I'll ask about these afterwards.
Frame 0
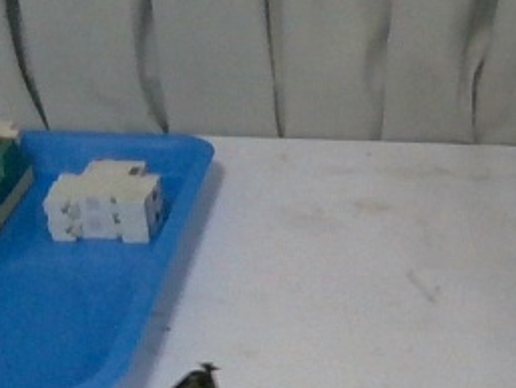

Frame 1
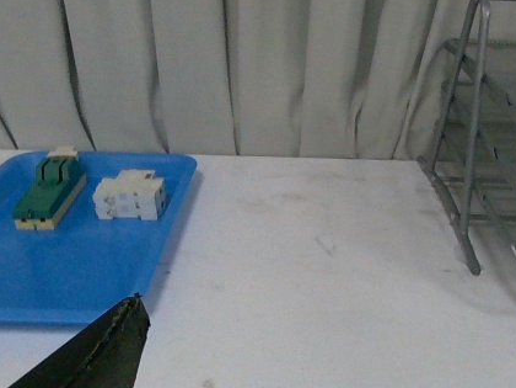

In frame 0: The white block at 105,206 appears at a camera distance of 57.2 cm.
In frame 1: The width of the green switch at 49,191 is 5.2 cm.
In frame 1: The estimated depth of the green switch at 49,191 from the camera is 58.2 cm.
